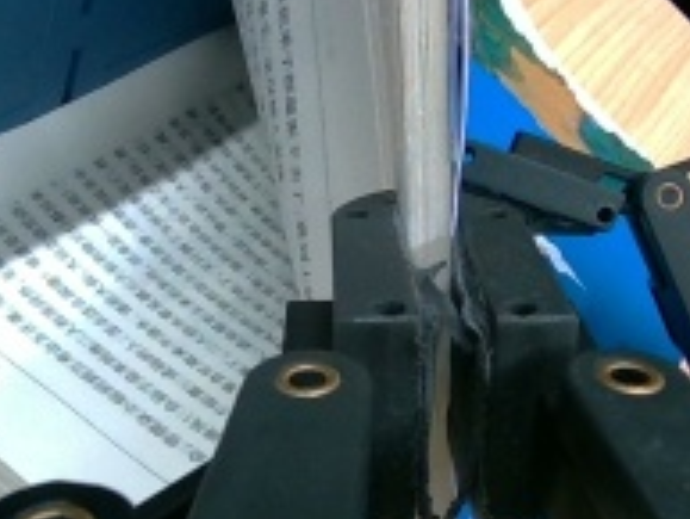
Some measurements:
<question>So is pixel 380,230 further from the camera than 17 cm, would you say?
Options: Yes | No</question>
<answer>No</answer>
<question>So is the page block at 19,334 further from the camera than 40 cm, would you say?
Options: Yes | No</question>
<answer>No</answer>
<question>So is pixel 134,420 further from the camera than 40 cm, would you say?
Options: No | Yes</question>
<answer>No</answer>
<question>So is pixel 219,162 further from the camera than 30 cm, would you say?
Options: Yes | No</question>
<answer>No</answer>
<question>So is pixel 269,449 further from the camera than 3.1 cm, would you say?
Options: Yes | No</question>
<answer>Yes</answer>
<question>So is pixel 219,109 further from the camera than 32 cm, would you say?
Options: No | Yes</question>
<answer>No</answer>
